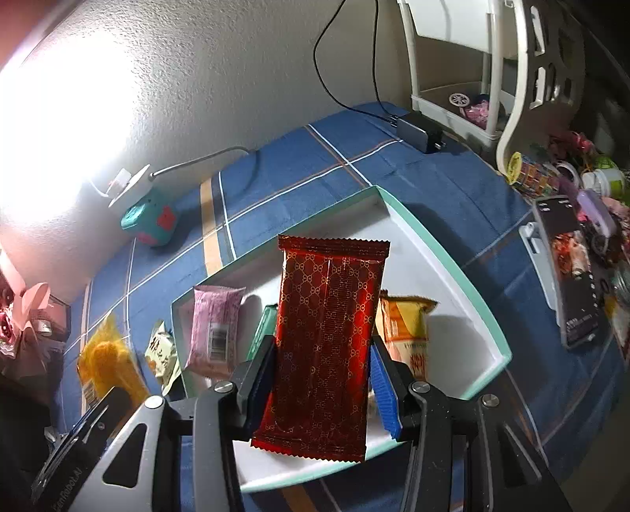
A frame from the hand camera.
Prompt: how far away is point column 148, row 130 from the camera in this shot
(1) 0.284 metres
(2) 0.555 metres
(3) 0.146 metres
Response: 1

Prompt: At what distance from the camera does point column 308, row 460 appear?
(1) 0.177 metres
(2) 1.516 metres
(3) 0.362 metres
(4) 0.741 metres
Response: 1

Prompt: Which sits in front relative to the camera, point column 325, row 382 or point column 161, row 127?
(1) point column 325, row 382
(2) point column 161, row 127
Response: 1

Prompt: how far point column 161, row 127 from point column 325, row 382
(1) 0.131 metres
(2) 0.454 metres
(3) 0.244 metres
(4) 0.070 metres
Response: 2

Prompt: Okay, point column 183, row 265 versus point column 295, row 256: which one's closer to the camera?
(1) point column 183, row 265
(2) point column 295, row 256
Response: 2

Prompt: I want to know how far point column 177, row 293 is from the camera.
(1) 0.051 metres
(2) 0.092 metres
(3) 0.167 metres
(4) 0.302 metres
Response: 4

